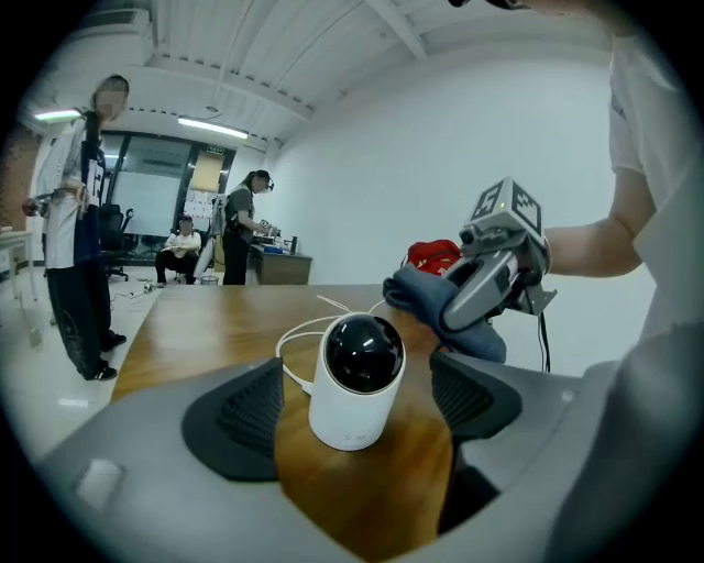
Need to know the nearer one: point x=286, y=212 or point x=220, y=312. Point x=220, y=312
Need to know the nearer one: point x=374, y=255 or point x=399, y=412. Point x=399, y=412
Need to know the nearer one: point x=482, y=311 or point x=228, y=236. Point x=482, y=311
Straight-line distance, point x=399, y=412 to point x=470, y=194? 97.6 centimeters
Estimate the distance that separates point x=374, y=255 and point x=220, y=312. 96.9 centimeters
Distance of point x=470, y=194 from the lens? 70.7 centimeters
